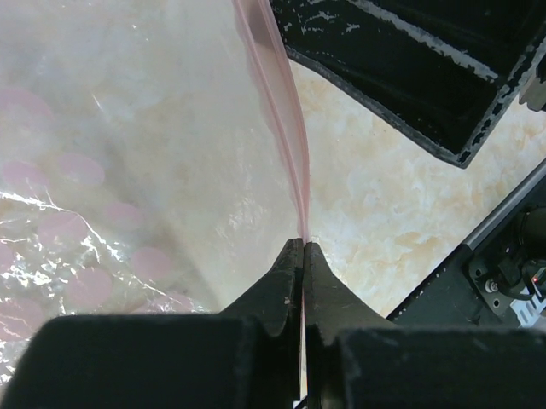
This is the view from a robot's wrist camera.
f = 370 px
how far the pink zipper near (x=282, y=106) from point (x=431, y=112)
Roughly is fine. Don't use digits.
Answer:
Twenty-three centimetres
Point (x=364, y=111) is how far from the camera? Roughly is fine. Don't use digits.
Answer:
Thirty-four centimetres
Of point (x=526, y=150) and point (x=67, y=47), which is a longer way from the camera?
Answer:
Point (x=526, y=150)
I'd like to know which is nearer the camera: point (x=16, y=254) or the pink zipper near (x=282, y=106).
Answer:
Point (x=16, y=254)
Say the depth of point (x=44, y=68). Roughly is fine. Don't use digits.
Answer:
Twenty-six centimetres
